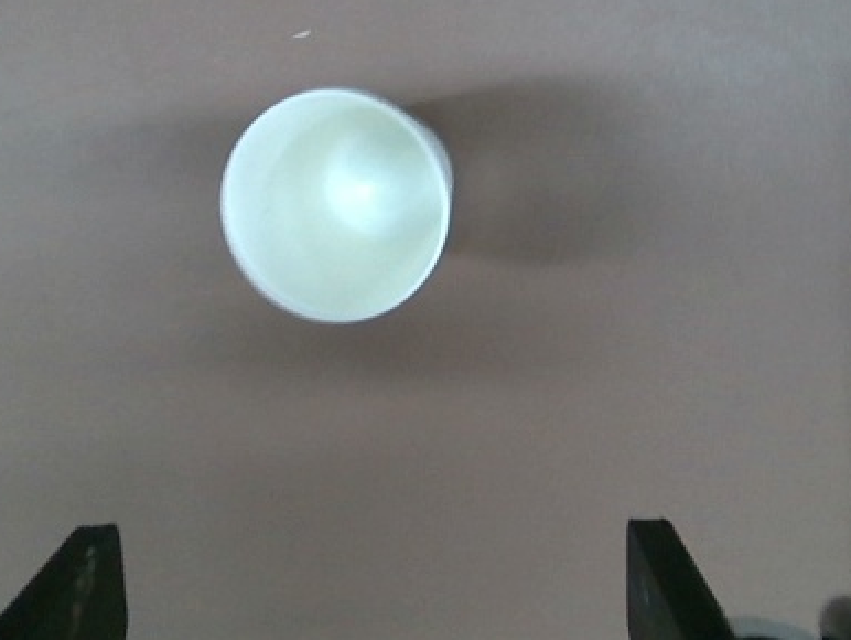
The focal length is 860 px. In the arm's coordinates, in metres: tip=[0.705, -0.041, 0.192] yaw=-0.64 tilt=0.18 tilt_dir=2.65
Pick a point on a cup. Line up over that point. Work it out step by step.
Cup: pixel (334, 193)
Going straight down, the gripper lands at: (486, 298)
Error right in the image: about -0.064 m
Error up in the image: about 0.044 m
Image right, in the arm's axes = (cos(yaw), sin(yaw)) = (cos(-0.64), sin(-0.64)) = (0.802, -0.597)
Image up, in the arm's axes = (-sin(yaw), cos(yaw)) = (0.597, 0.802)
Move = error right * image right + error up * image up = -0.064 * (0.802, -0.597) + 0.044 * (0.597, 0.802) = (-0.025, 0.073) m
Goal = tip + move = (0.705, -0.041) + (-0.025, 0.073) = (0.680, 0.032) m
Length of the move = sqrt((-0.025)^2 + 0.073^2) = 0.077 m
Already lined up (within 0.02 m)? 0.077 >= 0.02, so no
